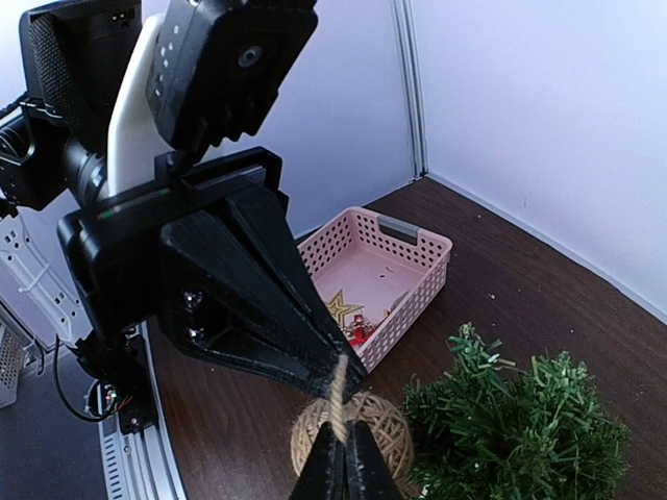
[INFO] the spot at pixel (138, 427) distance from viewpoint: 16.7 inches.
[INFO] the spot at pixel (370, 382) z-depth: 17.6 inches.
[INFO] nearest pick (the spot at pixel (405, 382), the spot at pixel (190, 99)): The spot at pixel (190, 99).
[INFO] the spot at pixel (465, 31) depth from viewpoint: 21.6 inches.
